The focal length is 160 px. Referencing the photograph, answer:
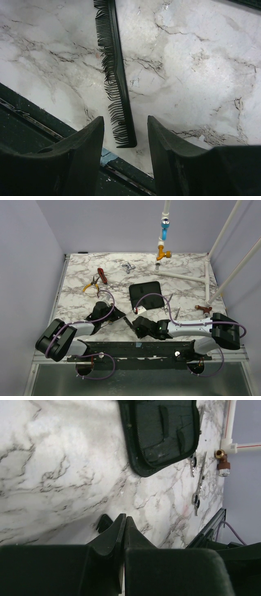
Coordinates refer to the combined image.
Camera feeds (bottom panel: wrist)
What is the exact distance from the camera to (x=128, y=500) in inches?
7.84

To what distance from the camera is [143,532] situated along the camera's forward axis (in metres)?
0.232

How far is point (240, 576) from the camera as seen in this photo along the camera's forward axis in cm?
20.2

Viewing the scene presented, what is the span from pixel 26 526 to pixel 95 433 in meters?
0.099

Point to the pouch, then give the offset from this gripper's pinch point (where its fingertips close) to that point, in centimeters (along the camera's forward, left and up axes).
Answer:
(163,432), offset (8.2, -5.2, 11.6)

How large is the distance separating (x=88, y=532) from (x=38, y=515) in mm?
51

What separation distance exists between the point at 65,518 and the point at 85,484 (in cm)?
3.5

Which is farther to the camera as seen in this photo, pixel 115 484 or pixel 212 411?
pixel 212 411

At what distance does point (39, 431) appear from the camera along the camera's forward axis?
114 mm

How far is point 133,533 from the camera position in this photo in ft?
0.321

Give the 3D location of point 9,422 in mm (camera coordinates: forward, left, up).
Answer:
(100, 77, 49)

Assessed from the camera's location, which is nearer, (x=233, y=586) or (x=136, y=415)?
(x=136, y=415)

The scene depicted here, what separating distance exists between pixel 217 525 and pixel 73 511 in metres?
0.632

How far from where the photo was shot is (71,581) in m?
0.030

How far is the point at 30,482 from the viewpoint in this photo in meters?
0.113

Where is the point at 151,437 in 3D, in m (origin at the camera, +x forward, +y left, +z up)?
(0.210, -0.026, 0.082)

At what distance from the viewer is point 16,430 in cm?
10.3

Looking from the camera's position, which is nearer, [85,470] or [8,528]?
[8,528]
